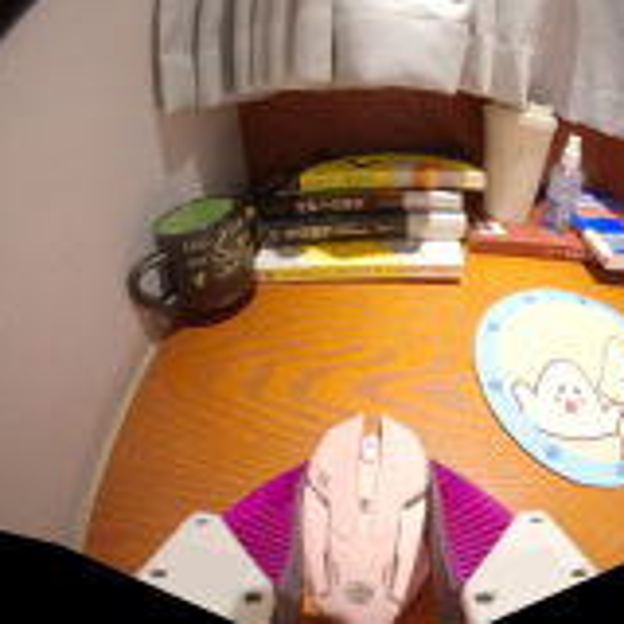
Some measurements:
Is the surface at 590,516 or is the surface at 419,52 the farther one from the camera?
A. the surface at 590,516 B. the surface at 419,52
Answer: B. the surface at 419,52
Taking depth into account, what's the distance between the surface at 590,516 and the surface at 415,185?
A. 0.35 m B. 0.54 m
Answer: A. 0.35 m
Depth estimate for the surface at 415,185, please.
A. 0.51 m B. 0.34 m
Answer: B. 0.34 m
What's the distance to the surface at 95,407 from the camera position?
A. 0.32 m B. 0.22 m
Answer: B. 0.22 m
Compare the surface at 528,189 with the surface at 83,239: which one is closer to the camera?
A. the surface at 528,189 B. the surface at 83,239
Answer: B. the surface at 83,239
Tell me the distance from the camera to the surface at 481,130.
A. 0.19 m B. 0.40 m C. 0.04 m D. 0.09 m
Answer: B. 0.40 m
